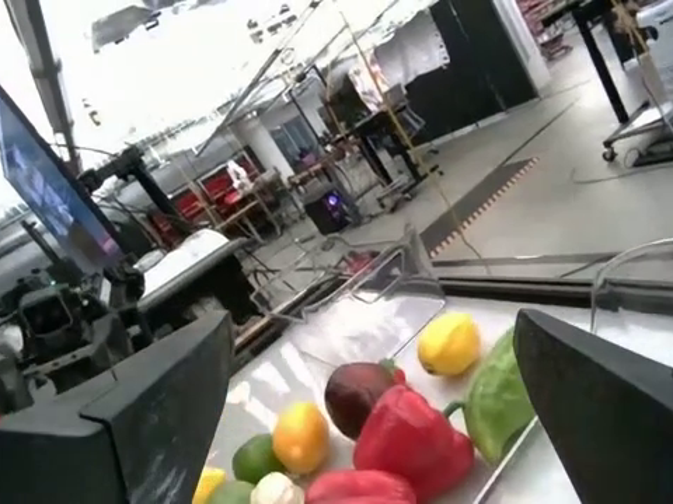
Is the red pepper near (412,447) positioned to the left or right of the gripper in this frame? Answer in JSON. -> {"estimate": "right"}
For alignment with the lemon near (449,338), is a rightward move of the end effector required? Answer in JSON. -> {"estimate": true}
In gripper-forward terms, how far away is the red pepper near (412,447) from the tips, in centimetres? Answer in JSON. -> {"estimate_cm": 14.3}
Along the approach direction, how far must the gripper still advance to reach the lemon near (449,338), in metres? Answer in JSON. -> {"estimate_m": 0.263}
